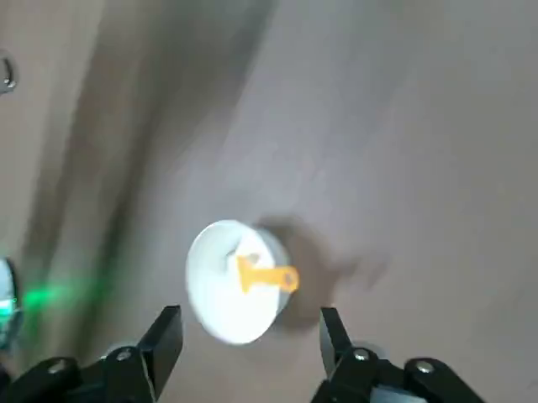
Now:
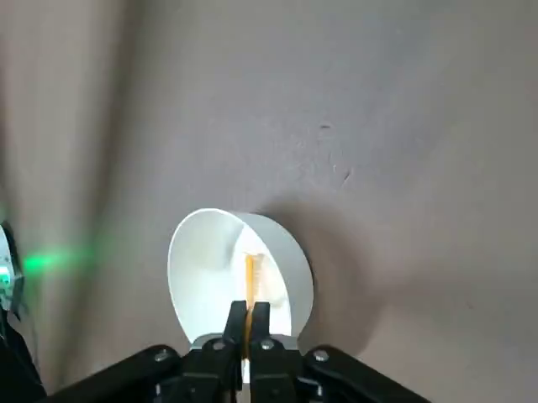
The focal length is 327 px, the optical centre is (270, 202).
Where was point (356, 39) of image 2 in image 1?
[315, 114]
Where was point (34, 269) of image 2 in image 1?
[35, 302]
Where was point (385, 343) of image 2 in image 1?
[344, 308]
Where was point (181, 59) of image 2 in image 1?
[196, 121]
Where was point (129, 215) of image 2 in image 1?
[144, 239]
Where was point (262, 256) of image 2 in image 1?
[258, 258]
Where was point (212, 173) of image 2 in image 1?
[218, 201]
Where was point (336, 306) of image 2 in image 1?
[311, 287]
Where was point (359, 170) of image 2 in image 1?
[321, 193]
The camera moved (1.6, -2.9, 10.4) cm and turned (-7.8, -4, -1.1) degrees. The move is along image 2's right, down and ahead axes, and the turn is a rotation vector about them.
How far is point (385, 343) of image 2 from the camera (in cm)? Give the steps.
Same point in image 1: (344, 308)
Lens distortion: small
Corrected for the turn = (344, 308) rotated by (7.8, 4, 1.1) degrees = (364, 264)
Shift in y = 264 − 343 = -79 px
Pixels from centre = 264 − 202 = 62 px
Depth = (focal length × move down − pixels from centre × move ahead) / shift = (327 × (-2.9) − 62 × 10.4) / (-79) = (-948.3 − 644.8) / (-79) = -1593.1 / (-79) = 20.2 cm
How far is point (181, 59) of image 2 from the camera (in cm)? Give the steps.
Same point in image 1: (196, 121)
Lens distortion: small
Corrected for the turn = (196, 121) rotated by (7.8, 4, 1.1) degrees = (219, 72)
Shift in x = 219 − 181 = 38 px
Pixels from centre = 219 − 270 = -51 px
Depth = (focal length × move right − pixels from centre × move ahead) / shift = (327 × 1.6 − (-51) × 10.4) / 38 = (523.2 − (-530.4)) / 38 = 1053.6 / 38 = 27.7 cm
